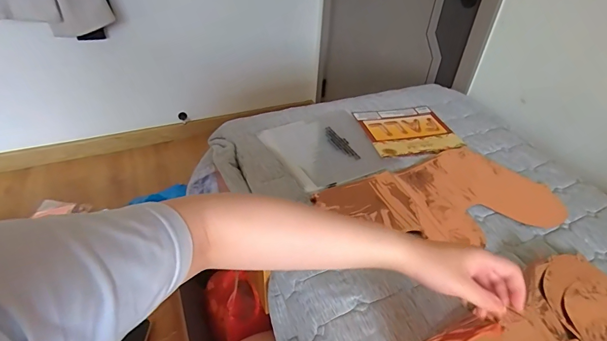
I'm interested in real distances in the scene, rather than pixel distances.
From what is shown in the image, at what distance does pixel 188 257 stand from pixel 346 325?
20.5 cm

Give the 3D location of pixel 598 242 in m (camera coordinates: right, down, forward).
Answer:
(0.460, 0.113, 0.533)

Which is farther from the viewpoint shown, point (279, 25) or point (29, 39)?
point (279, 25)

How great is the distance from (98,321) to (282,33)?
6.050 ft

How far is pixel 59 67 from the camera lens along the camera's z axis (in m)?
1.60

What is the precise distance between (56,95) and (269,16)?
3.389 ft

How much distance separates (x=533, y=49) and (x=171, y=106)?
1558 mm

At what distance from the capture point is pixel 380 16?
7.114ft

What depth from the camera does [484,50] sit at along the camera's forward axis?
3.328 ft

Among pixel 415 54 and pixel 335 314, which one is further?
pixel 415 54

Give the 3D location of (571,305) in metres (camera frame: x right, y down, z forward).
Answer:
(0.344, 0.173, 0.439)

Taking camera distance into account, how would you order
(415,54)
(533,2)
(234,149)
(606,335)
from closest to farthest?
(606,335) < (234,149) < (533,2) < (415,54)

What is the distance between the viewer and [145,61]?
164.8cm

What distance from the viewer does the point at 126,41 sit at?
1.56 meters

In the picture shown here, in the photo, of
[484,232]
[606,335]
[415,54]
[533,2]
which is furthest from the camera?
[415,54]

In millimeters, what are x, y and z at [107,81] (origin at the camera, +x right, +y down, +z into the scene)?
(-869, -394, 1687)

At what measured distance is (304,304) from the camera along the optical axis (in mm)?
465

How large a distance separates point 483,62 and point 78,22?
4.143 feet

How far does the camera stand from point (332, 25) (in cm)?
210.0

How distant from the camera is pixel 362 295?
45.4 cm

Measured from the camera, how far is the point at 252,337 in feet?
2.16

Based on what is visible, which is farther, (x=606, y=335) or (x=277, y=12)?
(x=277, y=12)

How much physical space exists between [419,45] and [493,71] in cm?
139.4
